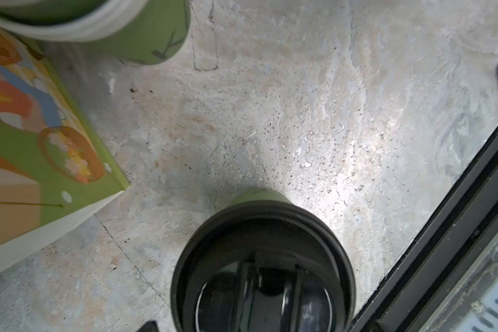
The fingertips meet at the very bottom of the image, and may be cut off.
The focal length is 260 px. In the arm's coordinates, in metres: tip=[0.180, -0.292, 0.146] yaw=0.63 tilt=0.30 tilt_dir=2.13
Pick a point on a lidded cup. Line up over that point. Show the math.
Lidded cup: at (263, 299)
Going straight down, the gripper lands at: (264, 316)
Error right in the picture ~ 0.000 m
Error up in the picture ~ 0.006 m
Picture right, in the arm's axes = (cos(yaw), sin(yaw)) = (cos(0.63), sin(0.63)) = (0.808, 0.589)
Picture up, in the arm's axes = (-sin(yaw), cos(yaw)) = (-0.589, 0.808)
Move = error right * picture right + error up * picture up = 0.000 * (0.808, 0.589) + 0.006 * (-0.589, 0.808) = (-0.004, 0.005) m
Target = tip + move = (0.180, -0.292) + (-0.004, 0.005) = (0.176, -0.287) m
Length of the move = sqrt((-0.004)**2 + 0.005**2) = 0.006 m
Lined up before the move (within 0.02 m)? 0.006 < 0.02, so yes
